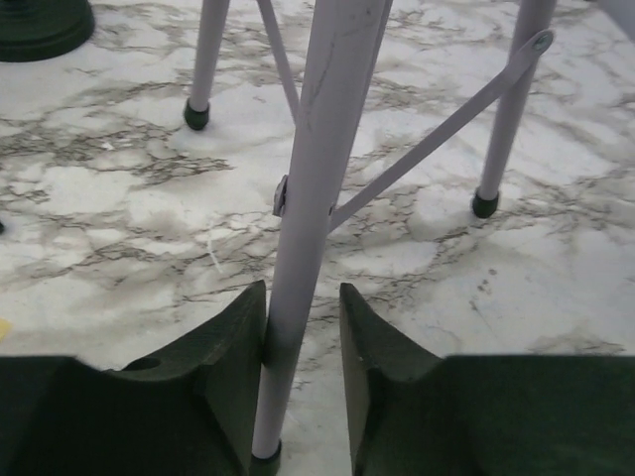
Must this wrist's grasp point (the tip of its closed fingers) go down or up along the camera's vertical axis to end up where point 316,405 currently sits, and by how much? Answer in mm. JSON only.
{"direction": "down", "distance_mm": 71}

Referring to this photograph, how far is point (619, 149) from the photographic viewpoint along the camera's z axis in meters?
0.39

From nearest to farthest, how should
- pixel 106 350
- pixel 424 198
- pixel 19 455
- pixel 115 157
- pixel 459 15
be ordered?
1. pixel 19 455
2. pixel 106 350
3. pixel 115 157
4. pixel 424 198
5. pixel 459 15

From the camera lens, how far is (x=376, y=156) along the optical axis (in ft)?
1.07

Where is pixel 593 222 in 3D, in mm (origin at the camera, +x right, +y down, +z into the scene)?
(235, -17, 331)

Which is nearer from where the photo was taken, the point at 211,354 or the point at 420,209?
the point at 211,354

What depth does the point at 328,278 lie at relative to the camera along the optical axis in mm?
258

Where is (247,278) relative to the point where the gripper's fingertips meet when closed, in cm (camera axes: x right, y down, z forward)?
(-4.0, 0.4, 9.9)

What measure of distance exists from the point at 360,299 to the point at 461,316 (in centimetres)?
16.2

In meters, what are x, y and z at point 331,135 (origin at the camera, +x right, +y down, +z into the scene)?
(0.003, -0.026, 0.095)

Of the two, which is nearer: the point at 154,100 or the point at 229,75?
the point at 154,100

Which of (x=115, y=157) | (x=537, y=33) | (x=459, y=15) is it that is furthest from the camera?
(x=459, y=15)

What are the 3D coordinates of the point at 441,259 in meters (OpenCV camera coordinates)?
(0.087, 0.012, 0.282)

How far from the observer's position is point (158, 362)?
0.08m

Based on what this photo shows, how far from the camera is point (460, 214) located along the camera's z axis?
309mm

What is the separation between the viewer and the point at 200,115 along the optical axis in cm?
29.0

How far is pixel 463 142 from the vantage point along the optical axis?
35.6 cm

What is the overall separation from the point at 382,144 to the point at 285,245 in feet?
0.81

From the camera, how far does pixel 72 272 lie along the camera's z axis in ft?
0.75

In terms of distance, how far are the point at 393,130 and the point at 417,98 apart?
5.9 centimetres

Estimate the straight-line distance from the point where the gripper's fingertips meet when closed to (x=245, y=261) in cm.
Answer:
11.3

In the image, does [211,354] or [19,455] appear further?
[211,354]

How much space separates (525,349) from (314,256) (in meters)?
0.21

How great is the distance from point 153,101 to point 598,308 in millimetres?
380

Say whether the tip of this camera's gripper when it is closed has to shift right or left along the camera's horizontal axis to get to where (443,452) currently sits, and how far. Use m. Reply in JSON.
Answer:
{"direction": "right", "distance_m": 0.020}

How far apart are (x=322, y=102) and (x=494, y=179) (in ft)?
0.69

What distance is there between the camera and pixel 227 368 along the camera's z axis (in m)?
0.09
